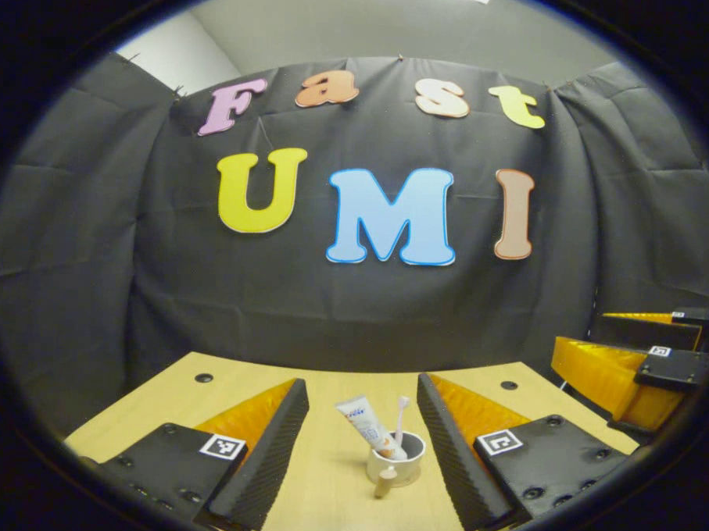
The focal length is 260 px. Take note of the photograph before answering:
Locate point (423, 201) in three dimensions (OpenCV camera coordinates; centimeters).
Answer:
(19.0, -20.1, 65.6)

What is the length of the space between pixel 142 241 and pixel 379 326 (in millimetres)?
941

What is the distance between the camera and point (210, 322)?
0.743m

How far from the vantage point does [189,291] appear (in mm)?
730

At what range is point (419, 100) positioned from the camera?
0.614 meters

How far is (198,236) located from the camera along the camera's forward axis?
70.8cm

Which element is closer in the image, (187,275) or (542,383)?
(542,383)

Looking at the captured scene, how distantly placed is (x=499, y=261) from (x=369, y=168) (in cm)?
48.9

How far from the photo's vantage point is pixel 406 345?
718 mm

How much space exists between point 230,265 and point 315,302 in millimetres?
300

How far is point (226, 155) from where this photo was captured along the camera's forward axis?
2.220 feet

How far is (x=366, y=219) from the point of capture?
672 millimetres

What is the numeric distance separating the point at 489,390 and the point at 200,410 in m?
0.764

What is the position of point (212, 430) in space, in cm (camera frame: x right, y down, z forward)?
(-5.7, 7.4, 6.6)

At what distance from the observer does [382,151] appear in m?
0.648
